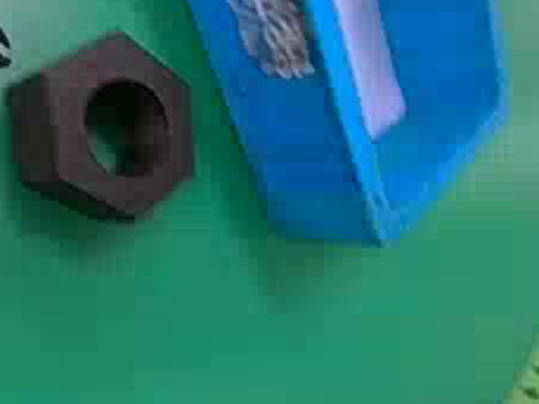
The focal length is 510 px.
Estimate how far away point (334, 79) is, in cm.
28.8
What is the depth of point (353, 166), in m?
0.313
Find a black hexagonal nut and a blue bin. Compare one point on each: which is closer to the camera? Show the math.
Black hexagonal nut: pixel (147, 109), depth ~ 28.7 cm
Blue bin: pixel (353, 180), depth ~ 33.2 cm
Comparison: 28.7 < 33.2
Closer: black hexagonal nut
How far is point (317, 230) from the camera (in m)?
0.372
